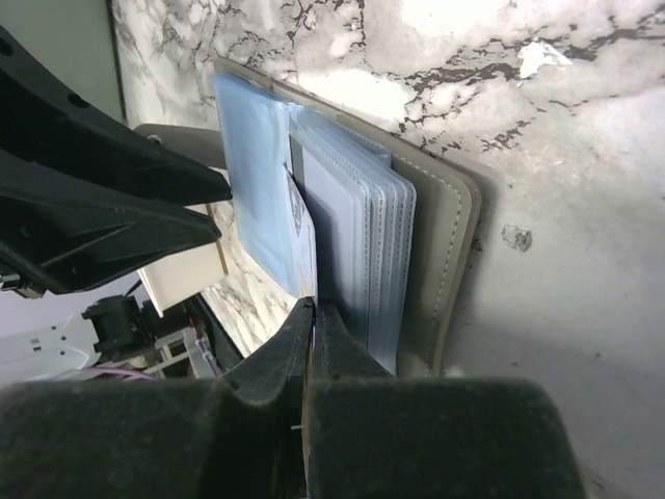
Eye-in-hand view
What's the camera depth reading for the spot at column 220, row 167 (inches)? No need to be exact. roughly 9 inches
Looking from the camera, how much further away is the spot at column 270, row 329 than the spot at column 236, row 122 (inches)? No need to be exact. roughly 5 inches
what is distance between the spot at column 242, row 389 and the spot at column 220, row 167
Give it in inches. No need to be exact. roughly 8 inches
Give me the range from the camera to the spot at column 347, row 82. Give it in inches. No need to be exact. roughly 5 inches
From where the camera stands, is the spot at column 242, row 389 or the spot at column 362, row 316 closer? the spot at column 242, row 389
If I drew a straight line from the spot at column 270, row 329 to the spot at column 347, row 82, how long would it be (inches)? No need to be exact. roughly 8 inches
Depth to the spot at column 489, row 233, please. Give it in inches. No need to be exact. roughly 4 inches
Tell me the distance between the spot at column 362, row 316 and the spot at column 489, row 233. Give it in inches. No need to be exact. roughly 2 inches
